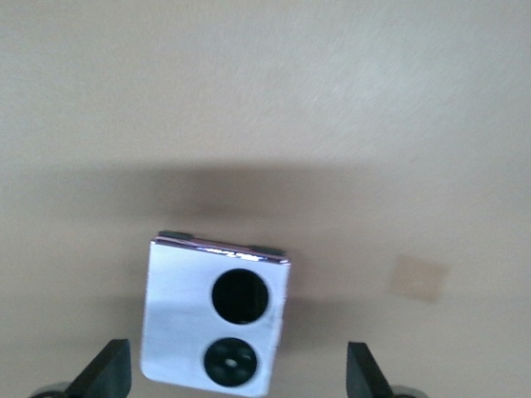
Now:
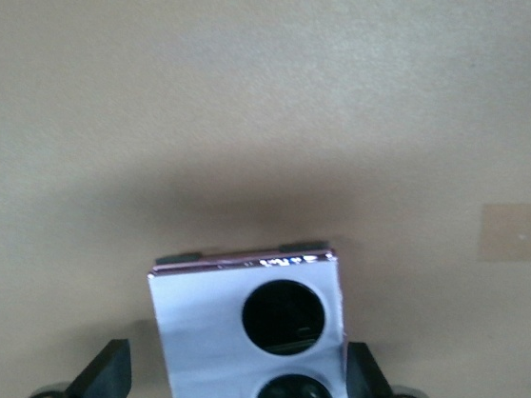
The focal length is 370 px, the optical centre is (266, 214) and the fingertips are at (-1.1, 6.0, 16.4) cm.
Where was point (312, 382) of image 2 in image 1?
[247, 347]
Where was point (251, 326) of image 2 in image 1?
[216, 297]
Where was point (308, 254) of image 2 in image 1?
[270, 257]
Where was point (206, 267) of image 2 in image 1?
[195, 247]
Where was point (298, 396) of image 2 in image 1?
[235, 355]
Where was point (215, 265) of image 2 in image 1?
[202, 247]
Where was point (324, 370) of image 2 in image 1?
[258, 341]
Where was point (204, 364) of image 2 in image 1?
[174, 316]
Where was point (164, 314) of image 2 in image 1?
[155, 273]
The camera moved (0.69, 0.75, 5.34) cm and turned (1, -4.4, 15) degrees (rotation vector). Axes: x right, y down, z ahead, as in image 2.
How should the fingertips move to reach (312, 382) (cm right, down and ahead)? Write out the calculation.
In image 1: (247, 347)
Lens distortion: small
Corrected for the turn = (247, 347) rotated by (-1, 4.4, -15) degrees = (311, 351)
Shift in y = 351 - 382 = -31 px
Pixels from centre = 351 - 214 = 137 px
Depth = (focal length * move down - pixels from centre * move ahead) / shift = (370 * 0.75 - 137 * 5.34) / (-31) = (277.5 - 731.58) / (-31) = -454.08 / (-31) = 14.6 cm
Right of the camera = (x - centre x) * depth / focal length = (312 - 266) * 14.6 / 370 = 1.8 cm
Down from the camera = (y - centre y) * depth / focal length = (382 - 214) * 14.6 / 370 = 6.6 cm
From the fingertips = (right, down, depth) - fingertips = (1.8, 6.6, 14.6) - (-1.1, 6.0, 16.4) = (2.9, 0.6, -1.8) cm
Between the fingers? maybe
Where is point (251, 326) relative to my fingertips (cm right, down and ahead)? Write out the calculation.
In image 1: (216, 297)
Lens distortion: small
Corrected for the turn = (216, 297) rotated by (-1, 4.4, -15) degrees = (268, 310)
Shift in x = 268 - 251 = 17 px
Pixels from centre = 268 - 266 = 2 px
Depth = (focal length * move right - pixels from centre * move ahead) / shift = (370 * 0.69 - 2 * 5.34) / 17 = (255.3 - 10.68) / 17 = 244.62 / 17 = 14.4 cm
Right of the camera = (x - centre x) * depth / focal length = (251 - 266) * 14.4 / 370 = -0.6 cm
Down from the camera = (y - centre y) * depth / focal length = (326 - 214) * 14.4 / 370 = 4.4 cm
From the fingertips = (right, down, depth) - fingertips = (-0.6, 4.4, 14.4) - (-1.1, 6.0, 16.4) = (0.5, -1.6, -2.0) cm
Between the fingers? no
